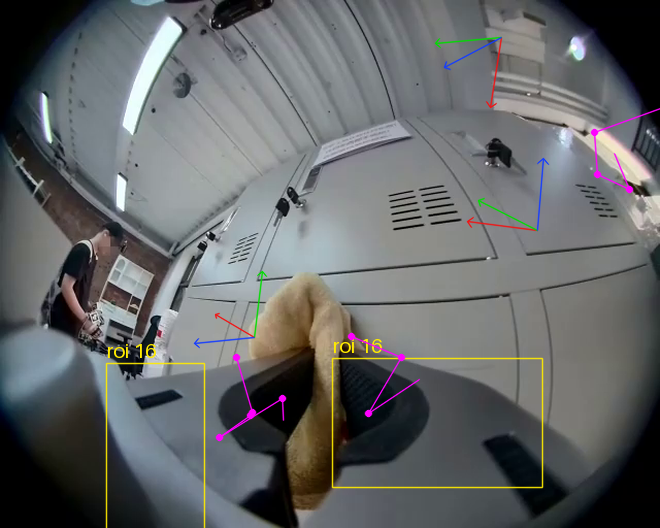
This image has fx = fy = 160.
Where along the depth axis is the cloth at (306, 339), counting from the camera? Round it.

10cm

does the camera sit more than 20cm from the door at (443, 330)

No

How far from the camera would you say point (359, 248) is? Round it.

15cm

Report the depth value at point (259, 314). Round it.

17cm

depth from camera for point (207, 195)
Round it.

180cm

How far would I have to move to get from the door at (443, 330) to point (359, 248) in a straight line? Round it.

10cm

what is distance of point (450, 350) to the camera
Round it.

8cm

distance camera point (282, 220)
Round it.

25cm

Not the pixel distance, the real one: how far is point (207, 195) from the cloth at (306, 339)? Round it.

268cm

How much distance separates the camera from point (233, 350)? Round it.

16cm

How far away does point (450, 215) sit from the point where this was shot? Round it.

12cm

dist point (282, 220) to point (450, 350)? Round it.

27cm

